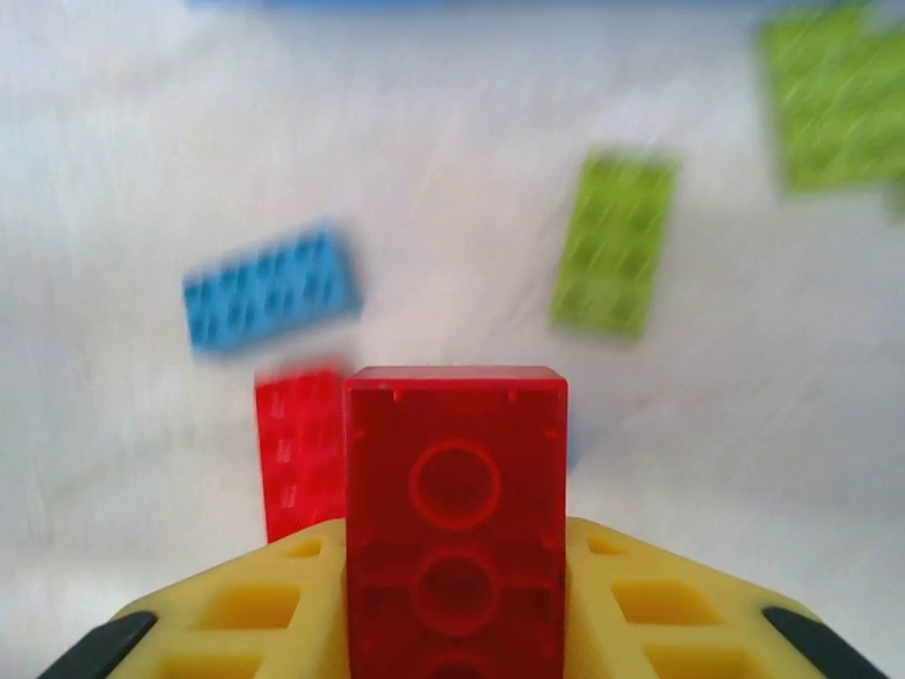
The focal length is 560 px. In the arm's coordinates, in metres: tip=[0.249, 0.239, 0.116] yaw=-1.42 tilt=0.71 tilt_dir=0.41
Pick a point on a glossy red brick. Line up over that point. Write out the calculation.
Glossy red brick: at (456, 467)
Where the gripper would land: (454, 551)
Error right in the image ≈ 0.005 m
Error up in the image ≈ 0.013 m
Image right, in the arm's axes = (cos(yaw), sin(yaw)) = (cos(-1.42), sin(-1.42)) = (0.150, -0.989)
Image up, in the arm's axes = (-sin(yaw), cos(yaw)) = (0.989, 0.150)
Move = error right * image right + error up * image up = 0.005 * (0.150, -0.989) + 0.013 * (0.989, 0.150) = (0.014, -0.003) m
Goal = tip + move = (0.249, 0.239) + (0.014, -0.003) = (0.263, 0.236) m
Distance to move = sqrt(0.014^2 + (-0.003)^2) = 0.014 m
Lined up before the move (within 0.02 m)? 0.014 < 0.02, so yes
